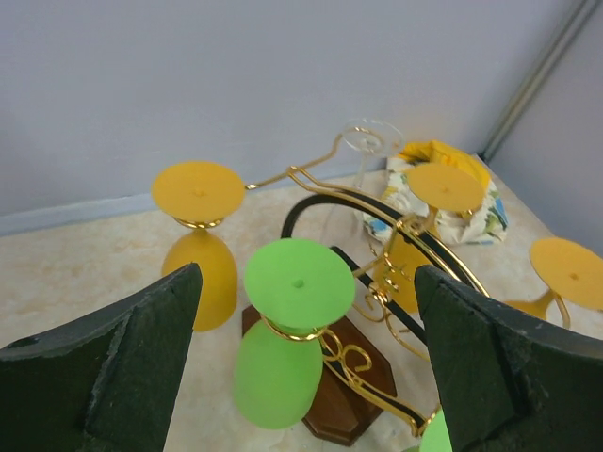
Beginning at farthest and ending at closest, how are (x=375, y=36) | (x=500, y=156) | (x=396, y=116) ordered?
1. (x=500, y=156)
2. (x=396, y=116)
3. (x=375, y=36)

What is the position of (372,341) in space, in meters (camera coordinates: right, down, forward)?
(0.095, 0.164, 0.525)

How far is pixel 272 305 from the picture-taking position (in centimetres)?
23.4

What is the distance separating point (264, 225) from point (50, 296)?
1.052ft

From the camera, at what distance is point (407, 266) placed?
29.6 cm

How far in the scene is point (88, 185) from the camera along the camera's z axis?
1.869 feet

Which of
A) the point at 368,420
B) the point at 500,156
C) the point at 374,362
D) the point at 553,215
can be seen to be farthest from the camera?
the point at 500,156

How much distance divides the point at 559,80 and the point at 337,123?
45.9 cm

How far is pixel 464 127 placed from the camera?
32.41 inches

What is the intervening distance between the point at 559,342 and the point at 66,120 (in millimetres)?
573

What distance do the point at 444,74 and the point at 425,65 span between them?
5.7 centimetres

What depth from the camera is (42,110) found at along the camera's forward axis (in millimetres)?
460

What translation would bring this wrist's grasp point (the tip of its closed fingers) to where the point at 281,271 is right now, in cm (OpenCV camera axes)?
(-1.8, 1.2, 10.5)

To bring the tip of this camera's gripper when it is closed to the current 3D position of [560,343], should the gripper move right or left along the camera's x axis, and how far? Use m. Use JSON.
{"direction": "right", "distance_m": 0.050}

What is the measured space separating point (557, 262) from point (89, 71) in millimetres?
544

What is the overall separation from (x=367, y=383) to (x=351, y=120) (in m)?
0.451

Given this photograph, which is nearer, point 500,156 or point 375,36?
point 375,36

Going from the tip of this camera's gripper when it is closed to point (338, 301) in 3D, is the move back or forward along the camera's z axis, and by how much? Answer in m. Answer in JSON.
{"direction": "forward", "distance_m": 0.092}

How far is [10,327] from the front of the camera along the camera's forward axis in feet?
1.502

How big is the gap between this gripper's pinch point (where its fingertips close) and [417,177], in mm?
256

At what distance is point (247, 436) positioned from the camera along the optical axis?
1.394ft

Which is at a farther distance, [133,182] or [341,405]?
[133,182]

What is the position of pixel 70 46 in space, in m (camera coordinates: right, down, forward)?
(-0.272, -0.207, 0.419)

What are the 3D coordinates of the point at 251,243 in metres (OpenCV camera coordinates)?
(-0.090, 0.027, 0.600)

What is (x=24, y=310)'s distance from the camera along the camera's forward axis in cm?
47.4

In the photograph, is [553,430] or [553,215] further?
[553,215]

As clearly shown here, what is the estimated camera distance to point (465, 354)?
0.101 metres
